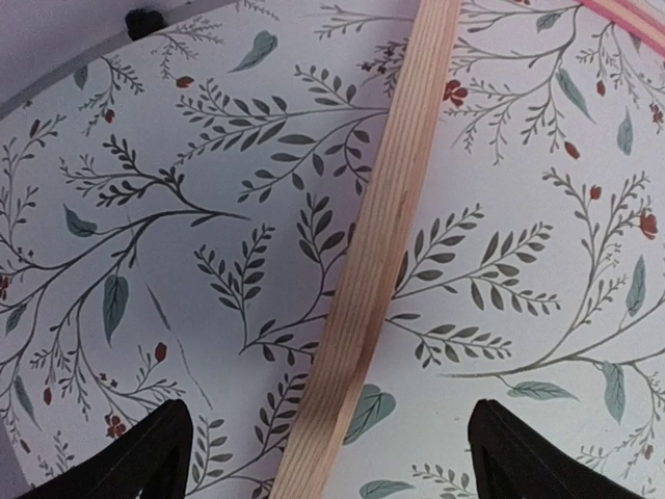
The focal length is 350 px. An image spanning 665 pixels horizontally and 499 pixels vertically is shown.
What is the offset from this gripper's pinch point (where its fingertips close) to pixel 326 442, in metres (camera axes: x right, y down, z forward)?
(-0.001, 0.021, 0.024)

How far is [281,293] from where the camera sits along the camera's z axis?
137 mm

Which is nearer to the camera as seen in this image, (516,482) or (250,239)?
(516,482)

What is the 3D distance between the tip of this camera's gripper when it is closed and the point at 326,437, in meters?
0.030

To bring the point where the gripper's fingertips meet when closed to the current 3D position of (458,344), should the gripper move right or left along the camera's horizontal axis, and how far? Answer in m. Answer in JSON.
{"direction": "right", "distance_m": 0.052}

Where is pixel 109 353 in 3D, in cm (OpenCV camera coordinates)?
(-10.1, 5.0, 13.7)

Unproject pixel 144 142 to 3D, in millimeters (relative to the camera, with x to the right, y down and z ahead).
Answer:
(-86, -47, 146)

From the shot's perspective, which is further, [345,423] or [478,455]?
[345,423]

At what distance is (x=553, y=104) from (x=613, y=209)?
0.060m

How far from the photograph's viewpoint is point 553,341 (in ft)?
0.429

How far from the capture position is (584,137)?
0.139m

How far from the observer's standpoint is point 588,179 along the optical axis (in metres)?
0.137

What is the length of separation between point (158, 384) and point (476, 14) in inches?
9.33

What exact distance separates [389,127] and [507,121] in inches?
2.52

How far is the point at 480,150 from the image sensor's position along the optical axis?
140 millimetres

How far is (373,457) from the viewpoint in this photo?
5.08 inches

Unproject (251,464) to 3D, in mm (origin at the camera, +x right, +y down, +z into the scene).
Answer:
(-33, 95, 130)

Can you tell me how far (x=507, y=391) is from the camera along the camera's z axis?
13.0cm

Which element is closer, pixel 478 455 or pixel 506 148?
pixel 478 455

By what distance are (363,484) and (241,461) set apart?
5.3 centimetres

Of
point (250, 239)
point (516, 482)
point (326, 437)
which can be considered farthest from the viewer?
point (250, 239)

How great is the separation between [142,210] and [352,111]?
0.102 m

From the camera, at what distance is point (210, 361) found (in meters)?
0.135

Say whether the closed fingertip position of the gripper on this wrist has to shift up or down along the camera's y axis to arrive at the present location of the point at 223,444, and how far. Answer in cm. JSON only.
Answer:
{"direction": "down", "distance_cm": 3.4}

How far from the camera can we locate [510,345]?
13.2 centimetres

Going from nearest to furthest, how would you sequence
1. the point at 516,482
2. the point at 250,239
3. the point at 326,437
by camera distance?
the point at 516,482
the point at 326,437
the point at 250,239

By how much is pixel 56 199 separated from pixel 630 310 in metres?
0.297
